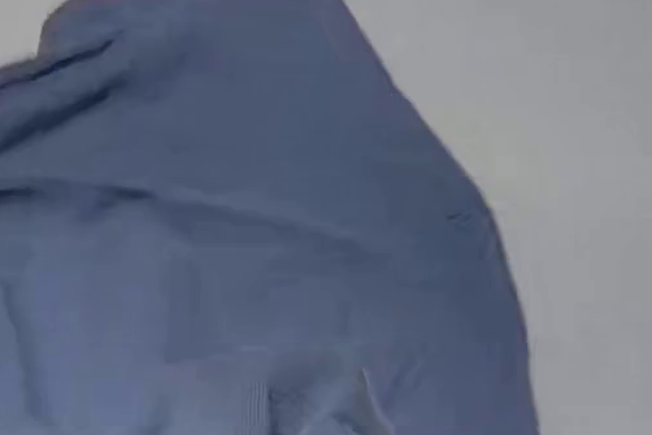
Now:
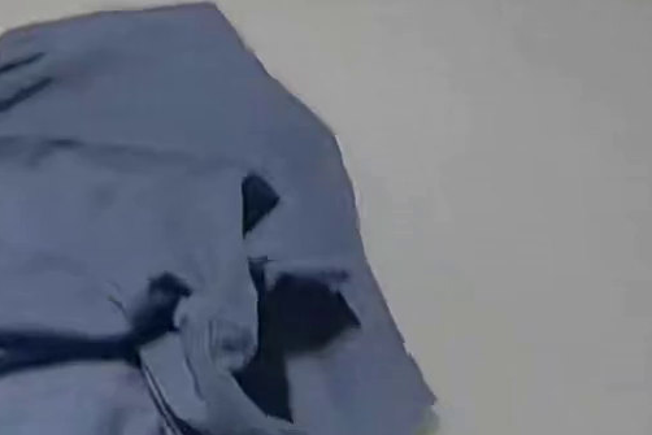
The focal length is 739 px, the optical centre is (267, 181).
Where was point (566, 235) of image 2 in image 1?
out of view
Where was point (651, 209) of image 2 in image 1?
out of view
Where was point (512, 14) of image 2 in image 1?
out of view
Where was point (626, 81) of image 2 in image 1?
out of view
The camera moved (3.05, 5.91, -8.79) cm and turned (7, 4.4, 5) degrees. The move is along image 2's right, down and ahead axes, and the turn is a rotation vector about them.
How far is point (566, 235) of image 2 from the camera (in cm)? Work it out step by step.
Same point in image 1: out of view, so can't triangulate
Depth ≈ 30.3 cm
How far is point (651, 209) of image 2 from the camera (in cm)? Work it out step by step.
Same point in image 1: out of view, so can't triangulate
Depth ≈ 31.8 cm
